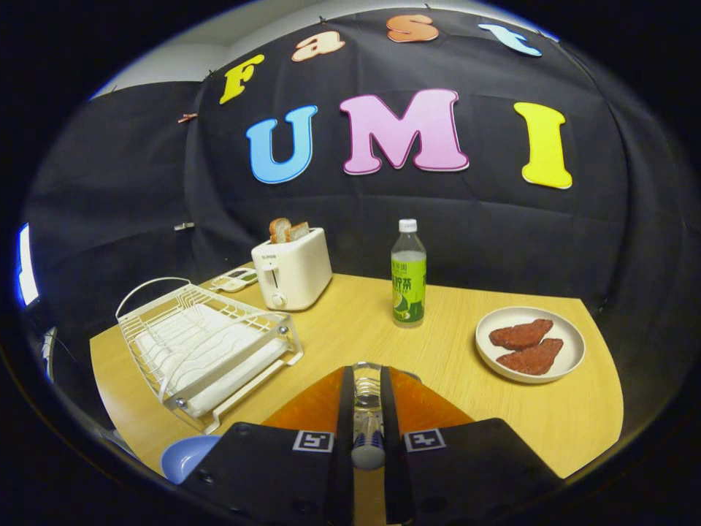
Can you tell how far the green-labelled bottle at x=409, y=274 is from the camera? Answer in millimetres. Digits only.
371

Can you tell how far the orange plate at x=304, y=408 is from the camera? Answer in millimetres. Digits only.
87

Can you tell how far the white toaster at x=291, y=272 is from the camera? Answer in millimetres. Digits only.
472

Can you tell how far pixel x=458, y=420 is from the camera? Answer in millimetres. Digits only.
69

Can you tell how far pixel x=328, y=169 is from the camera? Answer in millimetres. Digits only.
654

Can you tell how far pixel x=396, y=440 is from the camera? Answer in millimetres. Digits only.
63

